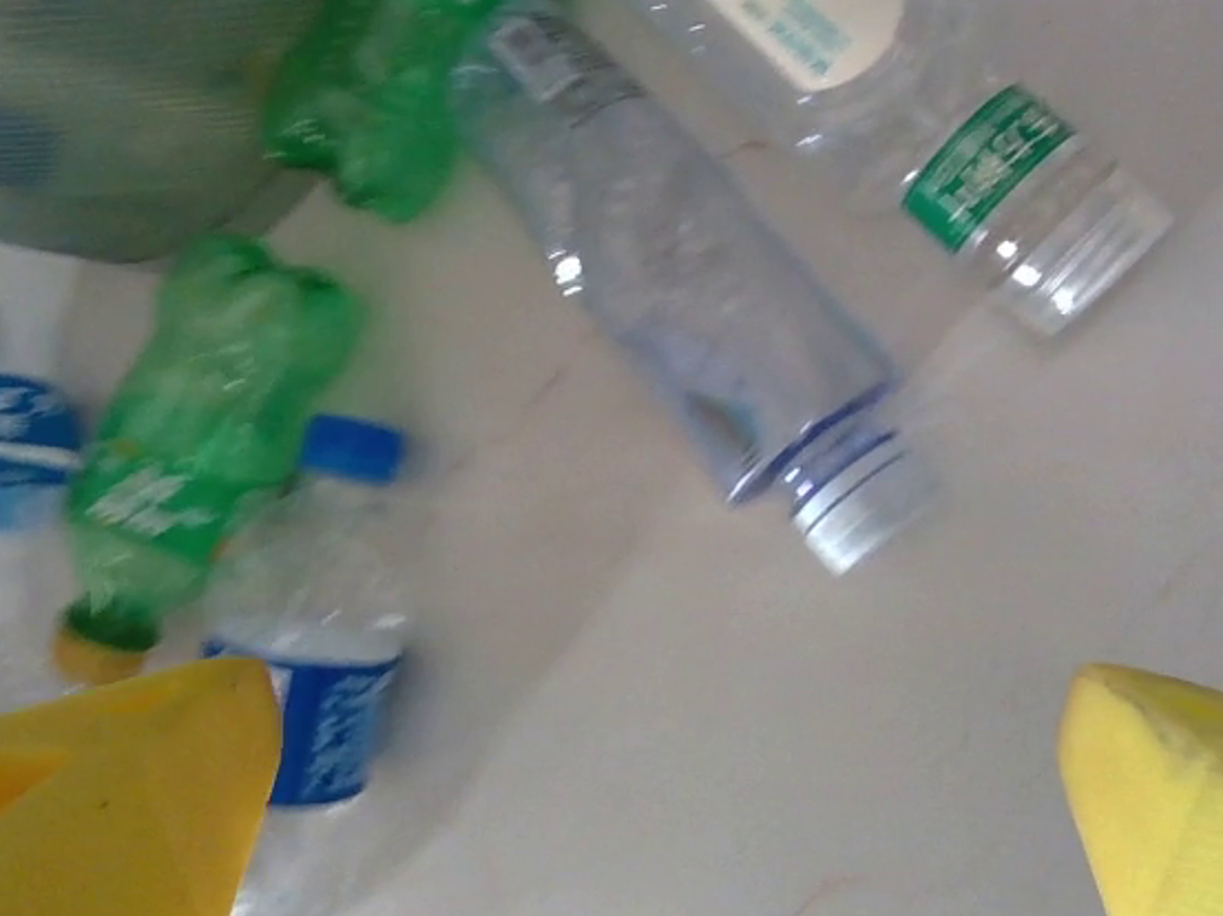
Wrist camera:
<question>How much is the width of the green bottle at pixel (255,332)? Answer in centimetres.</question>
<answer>Looks like 5.3 centimetres.</answer>
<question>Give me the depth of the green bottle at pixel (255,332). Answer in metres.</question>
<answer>It's roughly 0.268 metres from the lens.</answer>
